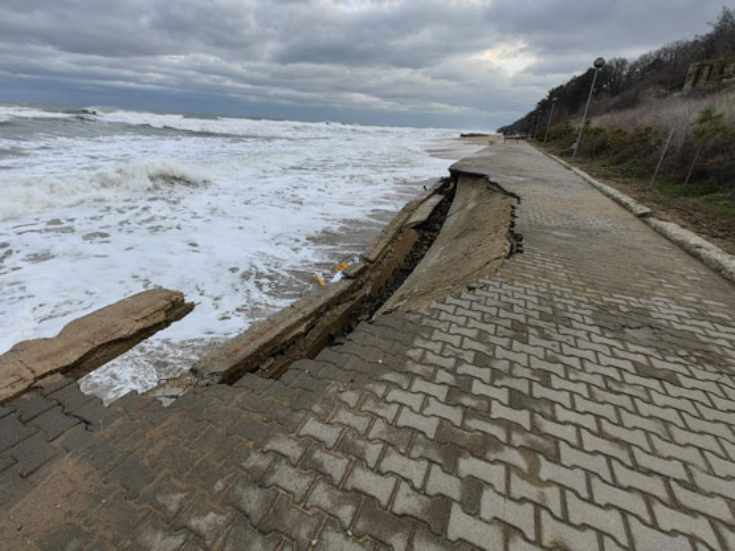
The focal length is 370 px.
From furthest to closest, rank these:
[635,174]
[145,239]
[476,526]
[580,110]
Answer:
[580,110] > [635,174] > [145,239] > [476,526]

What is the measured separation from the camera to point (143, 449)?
200 cm

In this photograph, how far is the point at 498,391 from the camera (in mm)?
2763

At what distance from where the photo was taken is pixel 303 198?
12624mm

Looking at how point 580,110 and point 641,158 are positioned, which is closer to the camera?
point 641,158

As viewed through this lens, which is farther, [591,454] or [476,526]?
[591,454]

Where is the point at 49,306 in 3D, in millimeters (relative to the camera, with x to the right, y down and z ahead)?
(-4387, 428, 4683)

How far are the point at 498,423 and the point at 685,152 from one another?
13.9 meters

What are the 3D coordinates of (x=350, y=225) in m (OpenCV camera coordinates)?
(-0.51, -1.33, 9.97)

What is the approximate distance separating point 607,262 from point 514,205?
350cm

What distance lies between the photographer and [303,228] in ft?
30.6

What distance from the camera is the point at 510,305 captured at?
414cm

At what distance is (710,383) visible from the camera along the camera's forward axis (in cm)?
318

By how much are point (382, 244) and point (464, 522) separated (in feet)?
17.4

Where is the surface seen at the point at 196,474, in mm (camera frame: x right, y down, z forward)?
(-904, 1048, 1873)

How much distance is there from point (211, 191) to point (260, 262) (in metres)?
7.40

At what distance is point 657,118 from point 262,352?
2110 cm

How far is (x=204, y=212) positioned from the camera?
10020mm

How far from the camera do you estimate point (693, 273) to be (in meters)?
5.62

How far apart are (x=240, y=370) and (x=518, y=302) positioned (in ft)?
9.73

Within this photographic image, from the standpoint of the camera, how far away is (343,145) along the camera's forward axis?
121ft

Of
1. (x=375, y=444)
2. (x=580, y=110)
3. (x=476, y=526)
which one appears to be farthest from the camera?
(x=580, y=110)

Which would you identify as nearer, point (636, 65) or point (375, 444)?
point (375, 444)
